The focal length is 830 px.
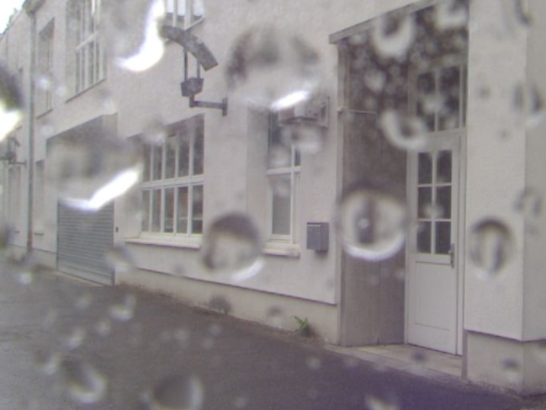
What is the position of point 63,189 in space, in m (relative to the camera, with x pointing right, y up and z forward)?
(-6.07, 0.42, 24.29)

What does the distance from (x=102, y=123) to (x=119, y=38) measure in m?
1.92

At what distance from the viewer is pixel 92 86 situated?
21001 millimetres

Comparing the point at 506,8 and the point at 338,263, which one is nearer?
the point at 506,8

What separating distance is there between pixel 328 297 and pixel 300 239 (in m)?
1.21

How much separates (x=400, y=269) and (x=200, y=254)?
483 cm

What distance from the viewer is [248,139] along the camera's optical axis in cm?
1216

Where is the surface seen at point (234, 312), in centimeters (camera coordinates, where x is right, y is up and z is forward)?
(-58, -158, 1258)

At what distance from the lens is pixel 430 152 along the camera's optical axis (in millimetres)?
9494

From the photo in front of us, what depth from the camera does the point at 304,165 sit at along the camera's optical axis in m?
10.4

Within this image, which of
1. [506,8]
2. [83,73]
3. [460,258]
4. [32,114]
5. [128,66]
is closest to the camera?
[506,8]

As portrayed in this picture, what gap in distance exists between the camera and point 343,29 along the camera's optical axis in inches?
381

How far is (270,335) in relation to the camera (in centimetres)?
1049

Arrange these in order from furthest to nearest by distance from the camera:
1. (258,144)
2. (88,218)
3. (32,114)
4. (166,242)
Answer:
(32,114), (88,218), (166,242), (258,144)

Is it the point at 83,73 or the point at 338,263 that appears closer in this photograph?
the point at 338,263

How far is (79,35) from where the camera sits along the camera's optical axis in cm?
2414

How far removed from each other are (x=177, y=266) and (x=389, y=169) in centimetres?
621

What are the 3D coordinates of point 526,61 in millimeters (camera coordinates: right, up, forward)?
(2141, 1168, 6898)

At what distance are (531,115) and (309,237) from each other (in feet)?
12.6

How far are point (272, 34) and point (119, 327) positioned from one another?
4433 mm

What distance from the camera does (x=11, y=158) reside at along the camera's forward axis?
31.7 metres

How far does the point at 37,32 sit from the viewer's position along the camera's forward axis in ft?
94.2

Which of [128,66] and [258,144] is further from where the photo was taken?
[128,66]
